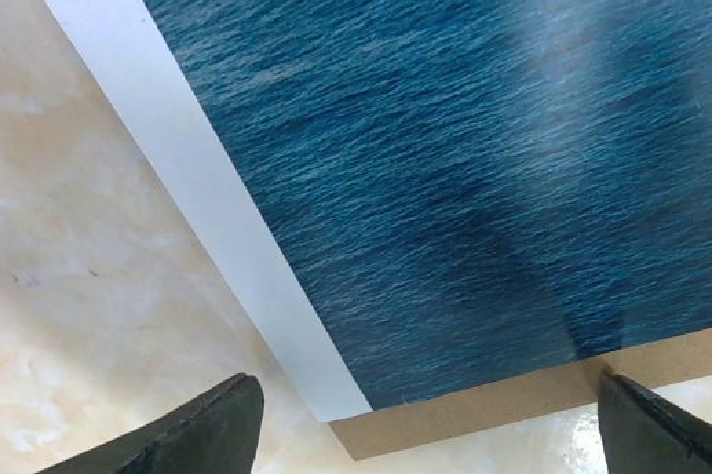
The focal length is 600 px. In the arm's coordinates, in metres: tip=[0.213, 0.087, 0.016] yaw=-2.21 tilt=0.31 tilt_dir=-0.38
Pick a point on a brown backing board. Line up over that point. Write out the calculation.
Brown backing board: pixel (661, 361)
Where the gripper would land: (430, 377)
Offset right in the image ≈ 0.057 m
Offset up in the image ≈ 0.007 m
Image right, in the arm's axes = (cos(yaw), sin(yaw)) = (cos(-2.21), sin(-2.21)) = (-0.597, -0.803)
Image up, in the arm's axes = (-sin(yaw), cos(yaw)) = (0.803, -0.597)
Move = offset right × image right + offset up × image up = 0.057 × (-0.597, -0.803) + 0.007 × (0.803, -0.597) = (-0.028, -0.050) m
New position = tip + move = (0.213, 0.087) + (-0.028, -0.050) = (0.185, 0.037) m
Distance to move = √((-0.028)² + (-0.050)²) = 0.057 m
Lined up to begin with (within 0.02 m)? 0.057 ≥ 0.02, so no
